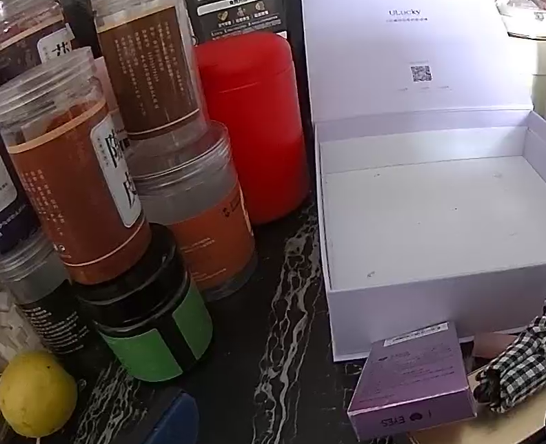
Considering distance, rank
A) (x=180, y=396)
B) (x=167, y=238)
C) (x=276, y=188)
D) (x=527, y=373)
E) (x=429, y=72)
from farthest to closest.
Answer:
(x=429, y=72) → (x=276, y=188) → (x=167, y=238) → (x=527, y=373) → (x=180, y=396)

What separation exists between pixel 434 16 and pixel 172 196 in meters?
0.343

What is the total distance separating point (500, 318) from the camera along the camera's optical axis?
0.220 m

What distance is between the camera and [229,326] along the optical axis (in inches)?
11.21

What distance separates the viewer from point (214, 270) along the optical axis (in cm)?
29.4

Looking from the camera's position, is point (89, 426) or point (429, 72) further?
point (429, 72)

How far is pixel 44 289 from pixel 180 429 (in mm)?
179

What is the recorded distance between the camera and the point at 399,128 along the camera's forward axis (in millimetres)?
383

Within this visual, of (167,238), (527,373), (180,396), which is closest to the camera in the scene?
(180,396)

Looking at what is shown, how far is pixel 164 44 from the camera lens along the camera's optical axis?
234 millimetres

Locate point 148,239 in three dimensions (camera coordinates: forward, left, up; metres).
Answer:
(0.242, 0.074, -0.009)

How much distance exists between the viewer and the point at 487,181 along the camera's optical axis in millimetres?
358

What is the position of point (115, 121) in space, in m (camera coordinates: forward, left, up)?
(0.262, 0.106, 0.066)

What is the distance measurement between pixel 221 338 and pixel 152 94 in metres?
0.163

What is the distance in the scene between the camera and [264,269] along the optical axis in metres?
0.325

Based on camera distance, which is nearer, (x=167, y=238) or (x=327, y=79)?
(x=167, y=238)

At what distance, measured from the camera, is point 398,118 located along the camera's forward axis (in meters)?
0.378

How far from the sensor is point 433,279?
0.204 meters

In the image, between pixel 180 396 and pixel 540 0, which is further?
pixel 540 0

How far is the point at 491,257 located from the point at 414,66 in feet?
0.699

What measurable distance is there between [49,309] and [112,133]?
4.62 inches

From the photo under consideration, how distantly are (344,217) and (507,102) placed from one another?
0.204m

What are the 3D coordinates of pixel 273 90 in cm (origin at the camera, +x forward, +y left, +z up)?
(31.4, 0.3, 10.0)
